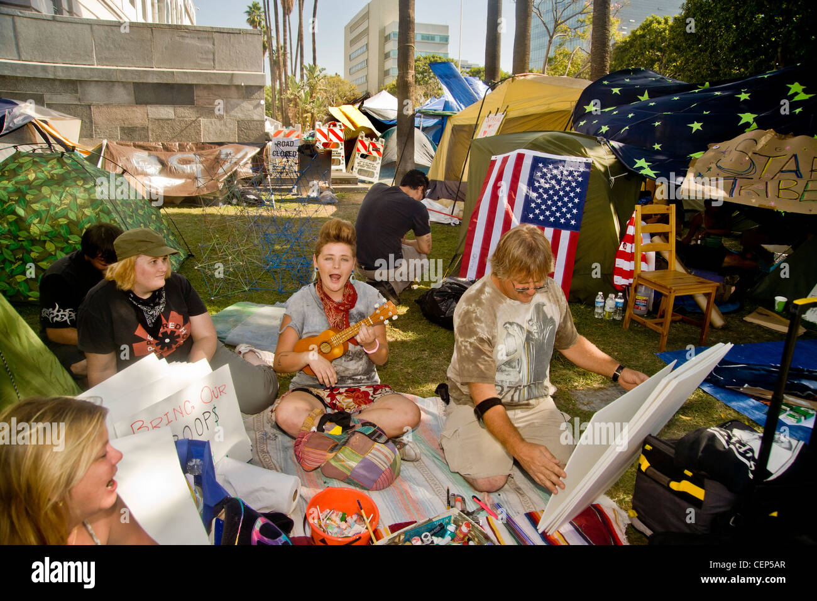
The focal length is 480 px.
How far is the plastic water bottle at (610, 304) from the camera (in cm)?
595.7
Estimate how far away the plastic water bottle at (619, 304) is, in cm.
597.3
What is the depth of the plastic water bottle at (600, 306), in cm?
596.5
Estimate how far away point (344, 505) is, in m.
2.346
